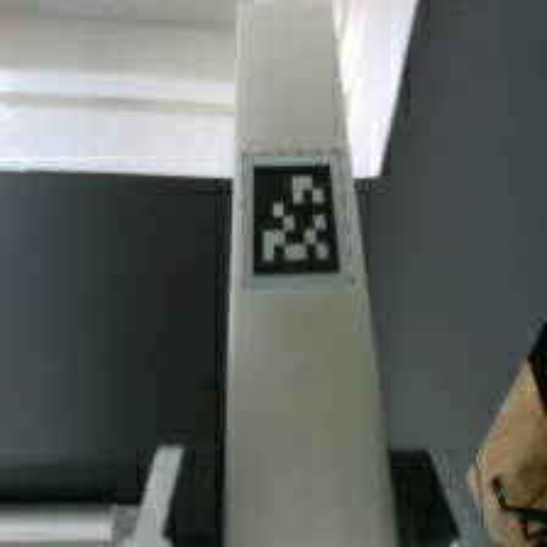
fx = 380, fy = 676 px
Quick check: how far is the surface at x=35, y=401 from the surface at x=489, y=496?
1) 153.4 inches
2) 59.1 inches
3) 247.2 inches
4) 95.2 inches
4)

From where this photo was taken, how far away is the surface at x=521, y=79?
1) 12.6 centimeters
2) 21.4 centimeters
2)

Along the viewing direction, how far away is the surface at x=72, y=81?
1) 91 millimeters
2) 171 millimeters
2)

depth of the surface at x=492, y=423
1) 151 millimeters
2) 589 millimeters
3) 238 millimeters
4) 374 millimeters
4)

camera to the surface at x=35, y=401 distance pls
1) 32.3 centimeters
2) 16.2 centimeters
1)

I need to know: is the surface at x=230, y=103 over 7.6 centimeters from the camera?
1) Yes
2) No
1)

